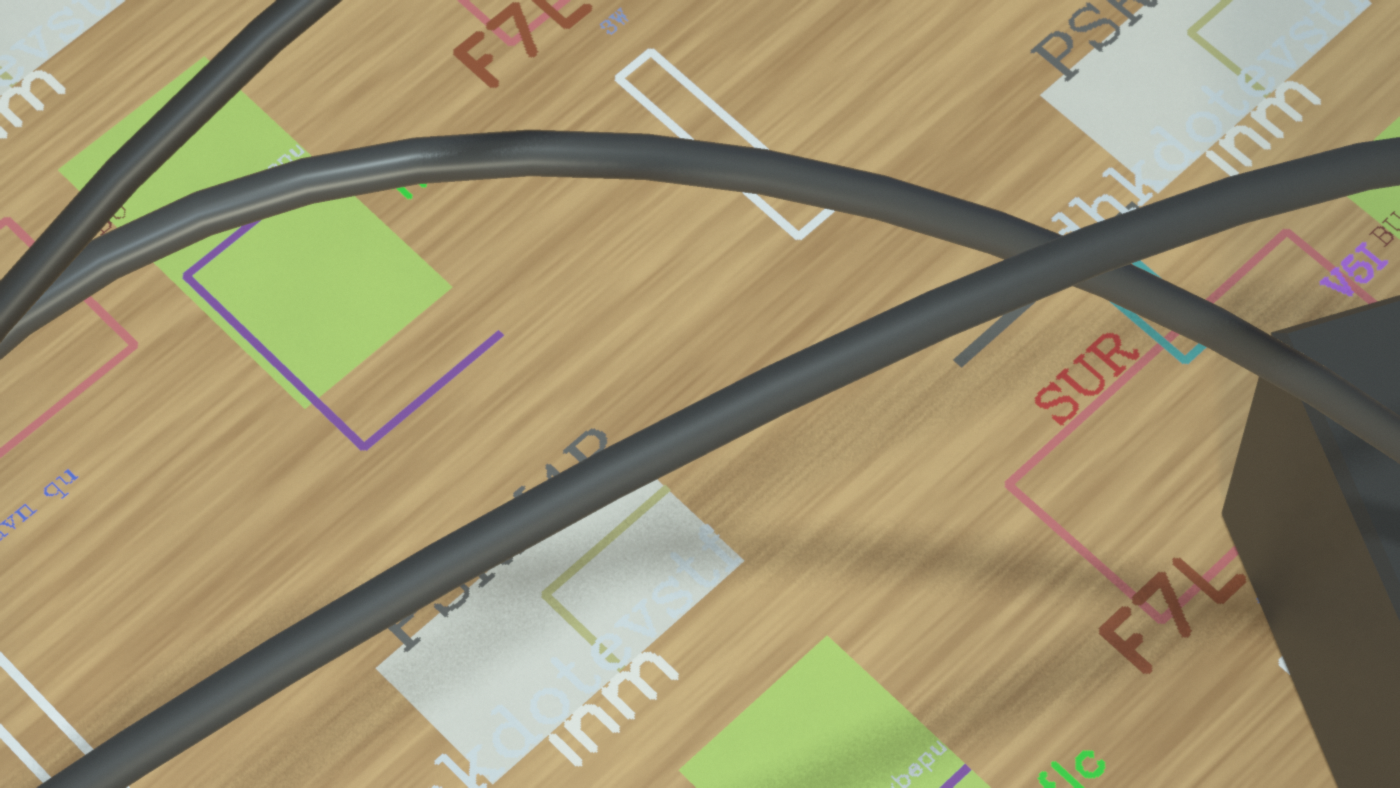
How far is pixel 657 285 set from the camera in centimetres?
70.4

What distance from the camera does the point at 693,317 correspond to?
27.59 inches

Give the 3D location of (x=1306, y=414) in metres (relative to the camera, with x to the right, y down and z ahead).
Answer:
(0.103, 0.003, 0.607)

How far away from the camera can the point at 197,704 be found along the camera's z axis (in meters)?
0.456

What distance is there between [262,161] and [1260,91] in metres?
0.202

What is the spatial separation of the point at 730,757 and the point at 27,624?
135 mm

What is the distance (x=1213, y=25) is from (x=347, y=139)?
178 mm

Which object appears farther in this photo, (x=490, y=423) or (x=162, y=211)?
(x=490, y=423)

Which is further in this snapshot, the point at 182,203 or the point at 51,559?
the point at 51,559

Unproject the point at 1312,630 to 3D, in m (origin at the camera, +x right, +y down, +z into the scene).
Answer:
(0.110, 0.042, 0.640)

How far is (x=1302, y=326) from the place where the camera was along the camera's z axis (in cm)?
61.3

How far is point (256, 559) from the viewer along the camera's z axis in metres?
0.678

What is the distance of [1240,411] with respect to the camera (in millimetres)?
690

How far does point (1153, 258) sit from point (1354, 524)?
0.394ft

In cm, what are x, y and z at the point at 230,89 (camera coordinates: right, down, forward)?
(-5.5, -3.6, 41.7)

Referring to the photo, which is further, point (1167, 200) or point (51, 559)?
point (51, 559)

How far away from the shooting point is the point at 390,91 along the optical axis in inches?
28.57

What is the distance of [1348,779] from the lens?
25.36 inches

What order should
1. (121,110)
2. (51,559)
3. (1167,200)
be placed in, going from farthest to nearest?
(121,110) → (51,559) → (1167,200)

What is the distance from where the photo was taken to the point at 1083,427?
68.9 cm

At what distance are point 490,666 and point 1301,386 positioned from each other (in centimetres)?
19.2

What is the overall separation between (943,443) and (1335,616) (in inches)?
3.75

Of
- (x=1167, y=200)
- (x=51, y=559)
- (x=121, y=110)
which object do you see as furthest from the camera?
(x=121, y=110)
